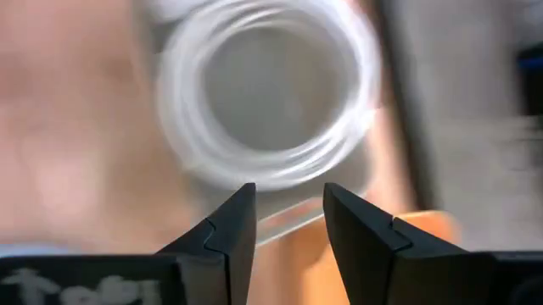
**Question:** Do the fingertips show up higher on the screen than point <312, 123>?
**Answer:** no

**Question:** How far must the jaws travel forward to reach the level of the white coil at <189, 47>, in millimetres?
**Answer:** 139 mm

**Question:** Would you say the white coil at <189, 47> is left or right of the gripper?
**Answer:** left

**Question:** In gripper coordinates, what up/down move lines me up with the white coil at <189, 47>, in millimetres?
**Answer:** up by 57 mm

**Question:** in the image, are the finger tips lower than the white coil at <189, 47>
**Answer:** yes

